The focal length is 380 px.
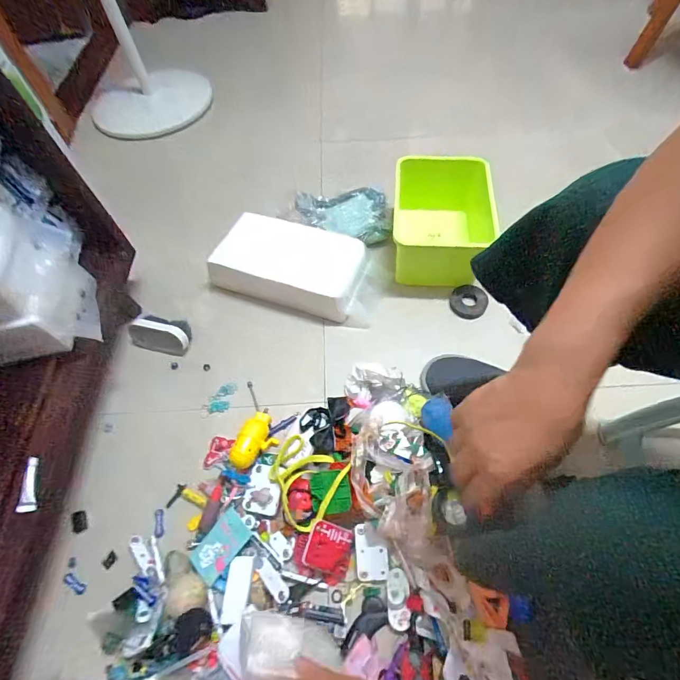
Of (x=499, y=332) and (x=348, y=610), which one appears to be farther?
(x=499, y=332)

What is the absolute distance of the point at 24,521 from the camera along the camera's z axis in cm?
59.5

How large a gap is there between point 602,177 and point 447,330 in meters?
0.442

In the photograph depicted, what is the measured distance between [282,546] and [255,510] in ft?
0.228

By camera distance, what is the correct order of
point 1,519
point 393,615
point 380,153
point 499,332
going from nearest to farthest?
1. point 393,615
2. point 1,519
3. point 499,332
4. point 380,153

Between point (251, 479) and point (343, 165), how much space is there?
105.7 cm

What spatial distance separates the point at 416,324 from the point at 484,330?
0.137 meters

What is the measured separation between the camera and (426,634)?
0.508 m

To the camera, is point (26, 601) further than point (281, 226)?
No

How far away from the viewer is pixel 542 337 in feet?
0.954

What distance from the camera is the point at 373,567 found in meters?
0.554

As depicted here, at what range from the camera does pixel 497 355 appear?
0.747m

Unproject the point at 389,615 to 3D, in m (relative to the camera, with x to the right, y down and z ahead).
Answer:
(0.069, 0.382, 0.527)

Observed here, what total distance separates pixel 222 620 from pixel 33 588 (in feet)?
0.981

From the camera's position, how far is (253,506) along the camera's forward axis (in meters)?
0.605

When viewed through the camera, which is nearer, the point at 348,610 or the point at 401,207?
the point at 348,610

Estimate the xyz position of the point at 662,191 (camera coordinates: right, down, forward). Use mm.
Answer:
(232, -107, 274)

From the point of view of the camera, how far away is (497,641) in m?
0.478

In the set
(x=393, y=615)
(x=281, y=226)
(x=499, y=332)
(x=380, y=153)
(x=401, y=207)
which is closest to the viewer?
(x=393, y=615)

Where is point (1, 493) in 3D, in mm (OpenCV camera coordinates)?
(-528, 239, 592)

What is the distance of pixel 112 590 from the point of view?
1.933 ft

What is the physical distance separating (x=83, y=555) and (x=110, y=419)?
0.761 feet

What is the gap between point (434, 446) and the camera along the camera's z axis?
0.623 meters
